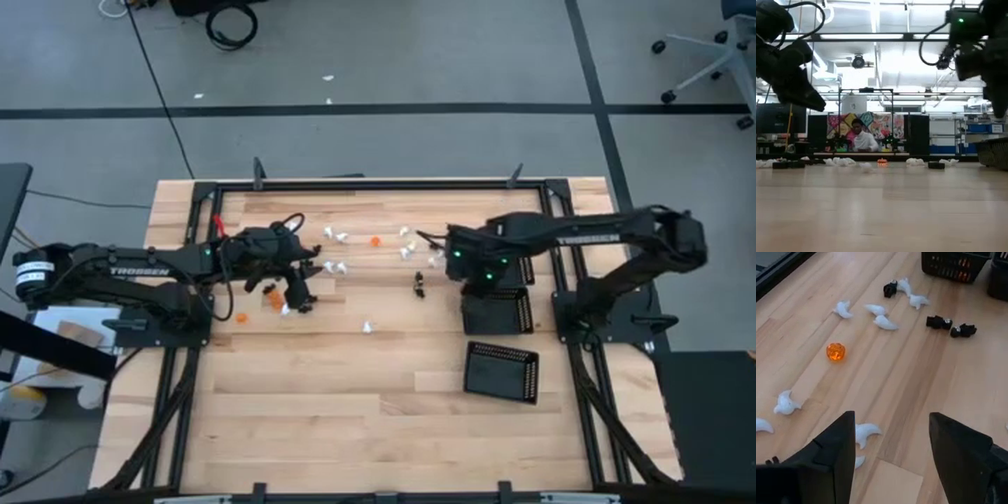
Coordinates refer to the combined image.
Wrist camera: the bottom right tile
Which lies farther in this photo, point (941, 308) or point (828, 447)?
point (941, 308)

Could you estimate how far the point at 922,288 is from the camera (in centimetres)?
38.9

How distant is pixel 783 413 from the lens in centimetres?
24.1

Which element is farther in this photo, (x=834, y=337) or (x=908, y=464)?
(x=834, y=337)

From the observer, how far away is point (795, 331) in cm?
31.6

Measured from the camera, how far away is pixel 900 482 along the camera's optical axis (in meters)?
0.209

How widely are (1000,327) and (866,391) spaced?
217 millimetres

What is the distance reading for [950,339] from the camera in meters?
0.322

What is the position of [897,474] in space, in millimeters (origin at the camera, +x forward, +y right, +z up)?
(214, 14, -86)

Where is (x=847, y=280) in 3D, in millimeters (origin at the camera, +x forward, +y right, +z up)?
(392, -56, 157)

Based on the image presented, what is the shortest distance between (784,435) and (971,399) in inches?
7.81

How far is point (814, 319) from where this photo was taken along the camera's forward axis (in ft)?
1.090

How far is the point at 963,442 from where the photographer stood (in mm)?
78

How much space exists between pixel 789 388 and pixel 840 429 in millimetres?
199

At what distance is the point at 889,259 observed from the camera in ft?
1.445

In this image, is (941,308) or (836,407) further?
(941,308)

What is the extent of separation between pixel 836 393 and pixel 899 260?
11.90 inches
